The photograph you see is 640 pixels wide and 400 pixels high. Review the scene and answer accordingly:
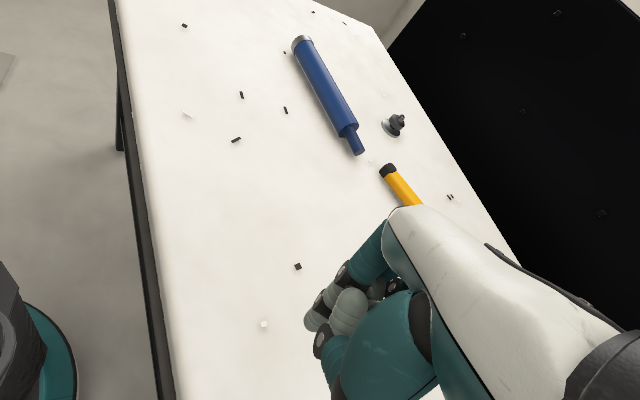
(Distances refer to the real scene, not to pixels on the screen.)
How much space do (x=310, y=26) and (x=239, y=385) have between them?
3.085ft

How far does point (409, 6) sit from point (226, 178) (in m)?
2.716

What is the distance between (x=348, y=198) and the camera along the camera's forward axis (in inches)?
23.22

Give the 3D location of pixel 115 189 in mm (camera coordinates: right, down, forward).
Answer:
(-782, -40, 1115)

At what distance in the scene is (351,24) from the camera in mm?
1092

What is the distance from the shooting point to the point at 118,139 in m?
1.134

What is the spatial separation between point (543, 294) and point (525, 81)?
1.251 meters

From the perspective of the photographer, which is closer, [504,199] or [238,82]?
[238,82]

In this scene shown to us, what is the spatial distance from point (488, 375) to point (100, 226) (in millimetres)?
1260

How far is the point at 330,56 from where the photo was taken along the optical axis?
2.847 feet

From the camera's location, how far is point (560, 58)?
0.951m

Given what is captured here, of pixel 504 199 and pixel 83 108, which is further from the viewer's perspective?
pixel 83 108

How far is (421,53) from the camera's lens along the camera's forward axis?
133.7 centimetres

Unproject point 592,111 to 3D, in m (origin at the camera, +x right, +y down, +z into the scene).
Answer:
(0.840, -0.273, 0.899)

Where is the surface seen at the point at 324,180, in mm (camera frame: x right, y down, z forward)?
(9, -39, 580)

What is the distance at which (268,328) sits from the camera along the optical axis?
14.96 inches

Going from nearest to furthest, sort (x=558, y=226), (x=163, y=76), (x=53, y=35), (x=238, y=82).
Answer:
(x=163, y=76)
(x=238, y=82)
(x=558, y=226)
(x=53, y=35)

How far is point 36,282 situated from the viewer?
0.869 m

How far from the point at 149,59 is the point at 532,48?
46.47 inches

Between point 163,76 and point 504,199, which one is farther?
point 504,199

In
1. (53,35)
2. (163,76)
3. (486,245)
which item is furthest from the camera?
(53,35)

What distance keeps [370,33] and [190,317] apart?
3.899 feet

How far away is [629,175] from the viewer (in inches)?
33.29
